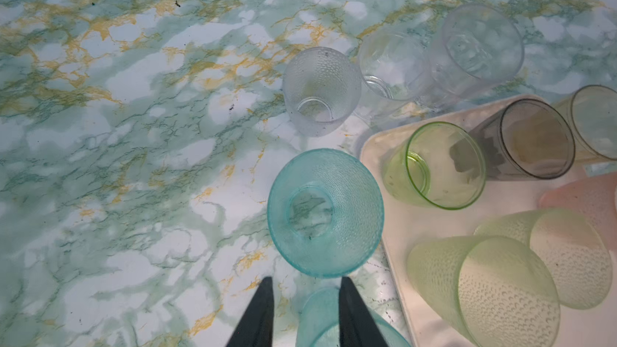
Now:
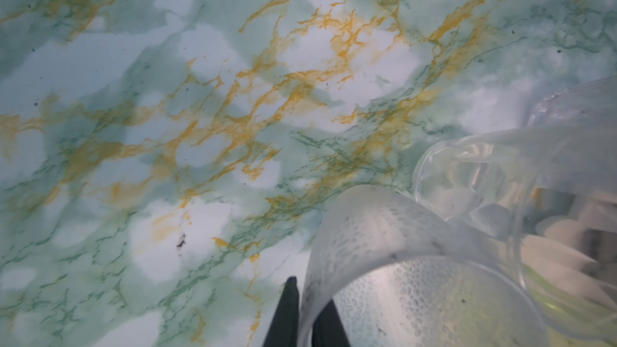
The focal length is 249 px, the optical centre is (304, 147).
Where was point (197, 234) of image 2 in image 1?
[239, 105]
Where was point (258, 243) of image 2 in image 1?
[267, 114]
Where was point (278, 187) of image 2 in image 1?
[280, 90]
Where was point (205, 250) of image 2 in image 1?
[242, 113]
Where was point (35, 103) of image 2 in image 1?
[184, 44]
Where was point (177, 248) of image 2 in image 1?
[229, 110]
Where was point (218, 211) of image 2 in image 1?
[251, 96]
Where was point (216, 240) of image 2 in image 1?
[247, 109]
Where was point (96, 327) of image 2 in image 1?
[184, 141]
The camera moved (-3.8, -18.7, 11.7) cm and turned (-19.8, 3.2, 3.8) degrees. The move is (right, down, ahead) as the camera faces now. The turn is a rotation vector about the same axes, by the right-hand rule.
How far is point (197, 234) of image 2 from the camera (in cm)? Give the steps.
In image 1: (239, 105)
Lens distortion: small
Without the rotation = (239, 105) rotated by (19.8, -3.2, -3.8) degrees = (208, 11)
Disparity in y = 11 - 234 = -223 px
Pixels from centre = 11 - 147 = -136 px
Depth = (focal length * move down - pixels from centre * move ahead) / disparity = (249 * (-18.7) - (-136) * 11.7) / (-223) = (-4656.3 - (-1591.2)) / (-223) = -3065.1 / (-223) = 13.7 cm
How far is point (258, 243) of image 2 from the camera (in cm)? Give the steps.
In image 1: (267, 114)
Lens distortion: small
Without the rotation = (267, 114) rotated by (19.8, -3.2, -3.8) degrees = (242, 21)
Disparity in y = 21 - 243 = -222 px
Pixels from centre = 21 - 147 = -126 px
Depth = (focal length * move down - pixels from centre * move ahead) / disparity = (249 * (-18.7) - (-126) * 11.7) / (-222) = (-4656.3 - (-1474.2)) / (-222) = -3182.1 / (-222) = 14.3 cm
